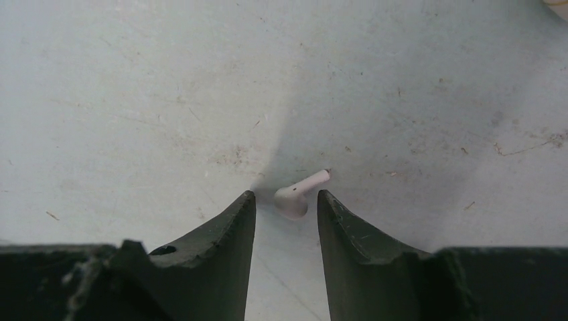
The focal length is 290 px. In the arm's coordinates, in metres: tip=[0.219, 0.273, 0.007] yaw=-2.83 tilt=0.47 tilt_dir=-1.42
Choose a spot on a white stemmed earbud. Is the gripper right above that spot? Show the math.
White stemmed earbud: pixel (291, 203)
Going straight down, the gripper lands at: (284, 192)
Error right in the image: about 0.003 m
Error up in the image: about -0.007 m
Image right, in the arm's axes = (cos(yaw), sin(yaw)) = (cos(-2.83), sin(-2.83)) = (-0.952, -0.307)
Image up, in the arm's axes = (-sin(yaw), cos(yaw)) = (0.307, -0.952)
Move = error right * image right + error up * image up = 0.003 * (-0.952, -0.307) + (-0.007) * (0.307, -0.952) = (-0.005, 0.006) m
New position = tip + move = (0.219, 0.273) + (-0.005, 0.006) = (0.214, 0.279) m
Distance to move = sqrt((-0.005)^2 + 0.006^2) = 0.008 m
Lined up (within 0.02 m)? 0.008 < 0.02, so yes
